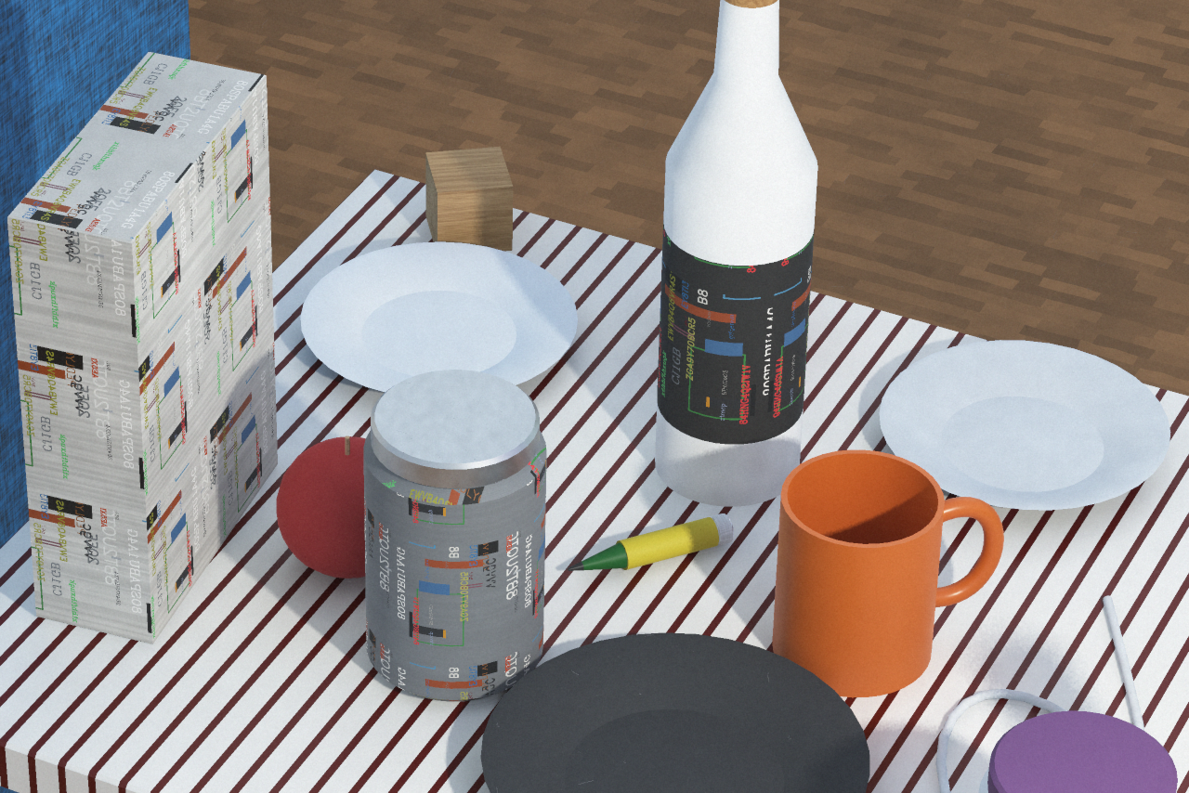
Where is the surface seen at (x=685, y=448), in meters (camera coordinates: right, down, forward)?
(0.047, 0.027, 2.141)

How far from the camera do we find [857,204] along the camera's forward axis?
3.760m

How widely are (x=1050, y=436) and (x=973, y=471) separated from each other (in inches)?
2.11

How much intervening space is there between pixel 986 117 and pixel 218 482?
1.903m

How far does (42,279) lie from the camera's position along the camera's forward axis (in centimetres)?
194.3

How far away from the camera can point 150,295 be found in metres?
1.950

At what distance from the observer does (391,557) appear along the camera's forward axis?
1.976 metres

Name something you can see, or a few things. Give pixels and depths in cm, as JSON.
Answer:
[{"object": "block", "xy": [469, 198], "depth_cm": 231.9}, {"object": "box", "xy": [146, 344], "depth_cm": 195.7}]

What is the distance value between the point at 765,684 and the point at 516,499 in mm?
161

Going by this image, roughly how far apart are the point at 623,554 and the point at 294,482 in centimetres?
17.1

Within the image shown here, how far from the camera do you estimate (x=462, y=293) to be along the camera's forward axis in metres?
2.301

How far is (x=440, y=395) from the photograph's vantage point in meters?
1.981

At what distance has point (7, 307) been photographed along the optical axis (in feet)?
7.617

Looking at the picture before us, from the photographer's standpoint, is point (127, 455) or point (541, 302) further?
point (541, 302)

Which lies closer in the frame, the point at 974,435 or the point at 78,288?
the point at 78,288

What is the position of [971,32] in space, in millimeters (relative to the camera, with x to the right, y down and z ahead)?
(364, -352, 4015)

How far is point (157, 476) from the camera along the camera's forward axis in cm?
200.8

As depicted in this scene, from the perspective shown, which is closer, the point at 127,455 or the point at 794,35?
the point at 127,455
